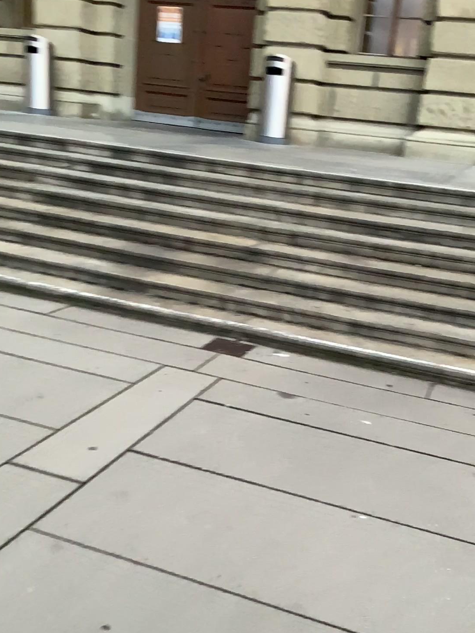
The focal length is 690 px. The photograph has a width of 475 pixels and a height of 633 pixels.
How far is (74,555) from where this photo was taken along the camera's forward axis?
2.49 meters

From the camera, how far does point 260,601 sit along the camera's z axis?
2331 mm

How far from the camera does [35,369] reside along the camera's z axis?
13.8 ft

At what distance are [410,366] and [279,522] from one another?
227cm

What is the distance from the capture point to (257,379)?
4401 mm

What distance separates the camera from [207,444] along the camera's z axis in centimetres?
346

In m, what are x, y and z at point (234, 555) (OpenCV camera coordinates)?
(-0.01, 0.90, 2.58)

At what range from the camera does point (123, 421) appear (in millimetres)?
3617

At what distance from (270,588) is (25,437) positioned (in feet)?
4.96

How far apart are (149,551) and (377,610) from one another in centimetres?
85

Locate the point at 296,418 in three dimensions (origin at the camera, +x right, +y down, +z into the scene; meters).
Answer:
(0.33, 0.58, 3.86)

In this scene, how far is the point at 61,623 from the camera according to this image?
7.04 feet

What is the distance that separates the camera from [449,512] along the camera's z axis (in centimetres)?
299

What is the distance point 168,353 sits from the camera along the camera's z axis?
4.70 metres

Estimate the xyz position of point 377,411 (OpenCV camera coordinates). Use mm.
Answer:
(832, 569, 4061)
